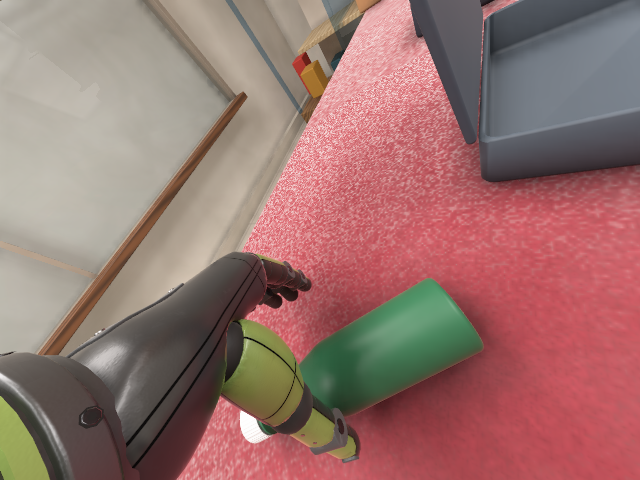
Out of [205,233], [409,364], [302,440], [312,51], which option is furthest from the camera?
[312,51]

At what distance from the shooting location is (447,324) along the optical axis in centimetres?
13.0

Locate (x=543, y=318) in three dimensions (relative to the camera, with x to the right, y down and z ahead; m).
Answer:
(0.142, 0.050, 0.147)

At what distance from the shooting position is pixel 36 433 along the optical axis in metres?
0.04

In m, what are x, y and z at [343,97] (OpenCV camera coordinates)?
(0.049, -0.299, 0.483)

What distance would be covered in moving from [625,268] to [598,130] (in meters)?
0.09

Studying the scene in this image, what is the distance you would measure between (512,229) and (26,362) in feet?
0.84

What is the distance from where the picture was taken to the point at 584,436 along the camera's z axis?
116mm

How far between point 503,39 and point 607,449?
0.39 meters

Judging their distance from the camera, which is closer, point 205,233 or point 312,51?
point 205,233

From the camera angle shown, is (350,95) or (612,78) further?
(350,95)

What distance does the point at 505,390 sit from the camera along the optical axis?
139mm

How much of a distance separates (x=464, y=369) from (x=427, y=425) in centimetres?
4.3

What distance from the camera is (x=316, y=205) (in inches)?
13.22

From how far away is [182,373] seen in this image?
0.06 m

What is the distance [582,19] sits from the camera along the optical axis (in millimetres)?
247

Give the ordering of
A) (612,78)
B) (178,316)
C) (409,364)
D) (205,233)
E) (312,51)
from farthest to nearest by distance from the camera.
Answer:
1. (312,51)
2. (205,233)
3. (612,78)
4. (409,364)
5. (178,316)

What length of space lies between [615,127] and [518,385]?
17.2cm

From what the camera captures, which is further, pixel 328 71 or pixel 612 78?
pixel 328 71

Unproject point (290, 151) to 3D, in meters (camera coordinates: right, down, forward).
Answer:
(-0.296, -0.889, 2.312)

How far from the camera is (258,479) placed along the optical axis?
7.29 inches

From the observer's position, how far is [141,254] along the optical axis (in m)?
1.44

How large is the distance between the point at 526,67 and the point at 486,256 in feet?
0.78
